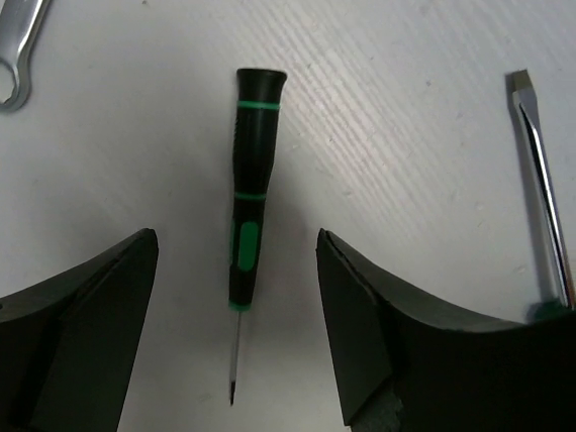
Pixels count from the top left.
> If the gripper moves 1 in in the direction it points, is it still short of the screwdriver at [260, 86], or not? Reply YES or NO.
YES.
> If I wanted my jaws lined up with the silver wrench at [4, 54], how far would I slide sideways? [inches]
Left: 3.6 in.
> Looking down the gripper's axis, how far ahead of the tips is the silver wrench at [4, 54]? [inches]
Approx. 2.3 in.
